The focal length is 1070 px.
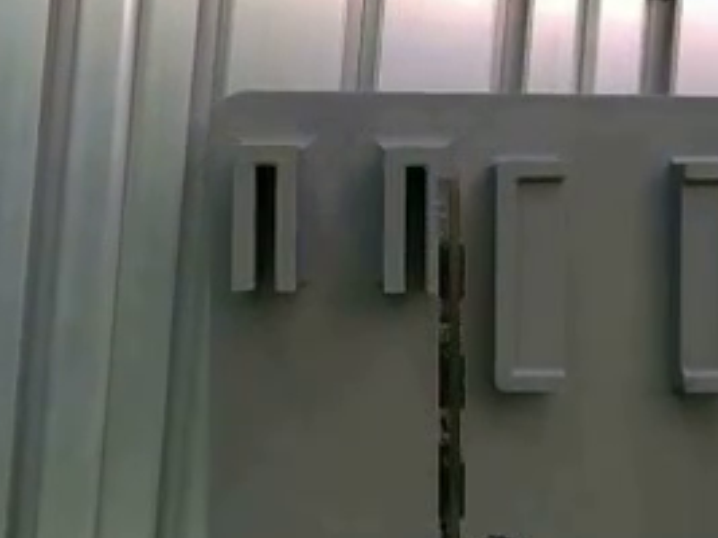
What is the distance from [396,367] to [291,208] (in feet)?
0.175

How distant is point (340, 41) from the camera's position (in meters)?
0.278

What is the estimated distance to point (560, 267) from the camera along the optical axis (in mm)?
268

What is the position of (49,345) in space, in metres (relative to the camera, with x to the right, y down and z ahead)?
(-0.081, 0.020, 0.286)

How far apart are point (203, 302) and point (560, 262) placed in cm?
9.4

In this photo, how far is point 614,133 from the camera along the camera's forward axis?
0.899 ft

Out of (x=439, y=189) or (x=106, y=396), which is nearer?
(x=439, y=189)

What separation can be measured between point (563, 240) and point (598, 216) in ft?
0.046

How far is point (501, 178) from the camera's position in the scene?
26.5 cm

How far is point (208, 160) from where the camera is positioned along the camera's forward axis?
0.278 m

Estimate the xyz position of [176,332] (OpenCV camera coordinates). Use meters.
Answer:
(-0.048, 0.016, 0.286)

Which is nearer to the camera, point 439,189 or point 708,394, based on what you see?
point 439,189

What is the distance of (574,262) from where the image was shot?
0.276 metres

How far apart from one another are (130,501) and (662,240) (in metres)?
0.156

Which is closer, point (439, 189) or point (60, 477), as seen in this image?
point (439, 189)

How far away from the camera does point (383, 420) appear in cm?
28.1

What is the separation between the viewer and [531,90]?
27.9 centimetres

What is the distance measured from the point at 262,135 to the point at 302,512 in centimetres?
9.8

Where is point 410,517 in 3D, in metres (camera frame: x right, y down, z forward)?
(0.013, 0.064, 0.283)

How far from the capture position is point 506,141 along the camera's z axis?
10.77 inches

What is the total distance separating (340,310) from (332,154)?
0.132 feet
